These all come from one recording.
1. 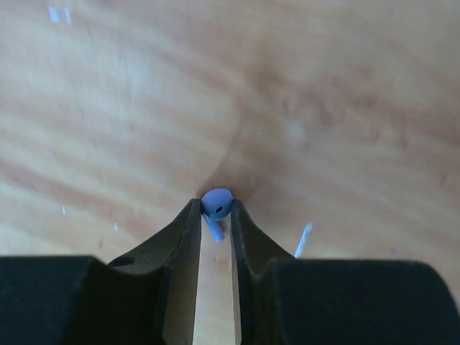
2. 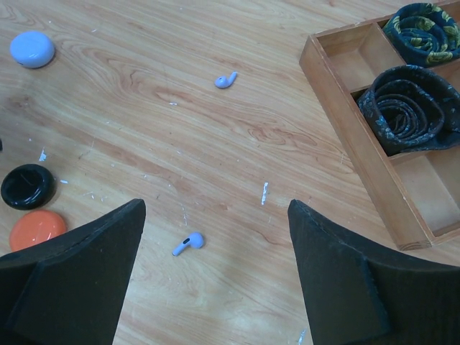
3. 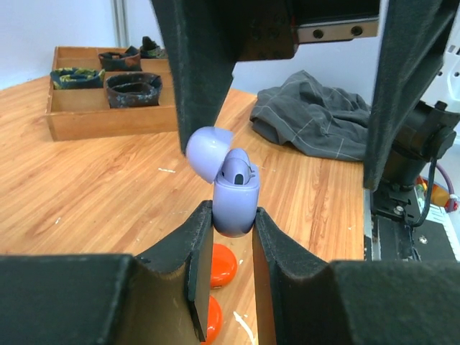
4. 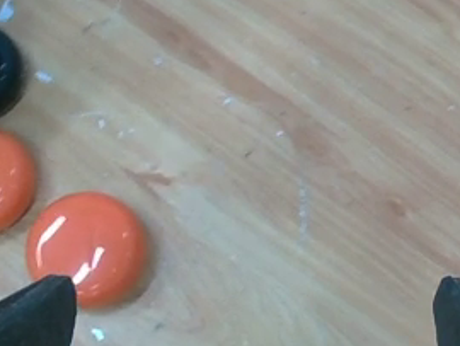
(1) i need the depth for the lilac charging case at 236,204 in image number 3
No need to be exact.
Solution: 12 centimetres
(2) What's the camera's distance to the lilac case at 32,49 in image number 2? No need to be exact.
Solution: 34 centimetres
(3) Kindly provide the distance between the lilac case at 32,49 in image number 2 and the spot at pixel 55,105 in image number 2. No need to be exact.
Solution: 8 centimetres
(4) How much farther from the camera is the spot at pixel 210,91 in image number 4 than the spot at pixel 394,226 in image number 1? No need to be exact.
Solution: 16 centimetres
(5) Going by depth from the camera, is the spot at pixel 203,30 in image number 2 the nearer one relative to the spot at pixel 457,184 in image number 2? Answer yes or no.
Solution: no
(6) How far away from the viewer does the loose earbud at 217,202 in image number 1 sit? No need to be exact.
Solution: 15 centimetres
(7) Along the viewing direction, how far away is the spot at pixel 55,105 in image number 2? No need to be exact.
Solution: 34 centimetres
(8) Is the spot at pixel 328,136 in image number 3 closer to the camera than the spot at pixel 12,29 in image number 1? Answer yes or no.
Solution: no
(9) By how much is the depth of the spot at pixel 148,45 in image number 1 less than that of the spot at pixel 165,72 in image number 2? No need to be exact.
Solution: 24 centimetres
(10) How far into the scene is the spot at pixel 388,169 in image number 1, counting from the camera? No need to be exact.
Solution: 14 centimetres
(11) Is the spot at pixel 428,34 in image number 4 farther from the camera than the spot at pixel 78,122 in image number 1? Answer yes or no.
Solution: yes
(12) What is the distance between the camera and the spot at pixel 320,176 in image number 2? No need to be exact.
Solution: 32 centimetres
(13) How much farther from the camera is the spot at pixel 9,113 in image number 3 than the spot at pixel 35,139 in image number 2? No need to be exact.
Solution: 17 centimetres
